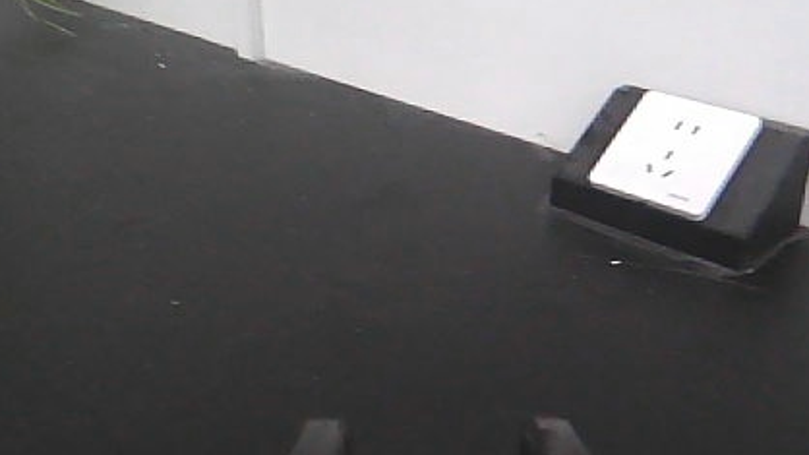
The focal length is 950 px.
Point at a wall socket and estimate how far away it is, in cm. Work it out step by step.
Pixel: (676, 151)
Edges: (617, 132), (733, 170)
Span in the image = √((733 - 617)² + (170 - 132)²) = 122 px
True span ≈ 8.5 cm
Distance = focal length · true span / span in the image = 950 · 8.5 / 122 = 66.2 cm
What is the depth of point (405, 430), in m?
0.46
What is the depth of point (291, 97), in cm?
88.2
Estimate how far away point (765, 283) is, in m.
0.59
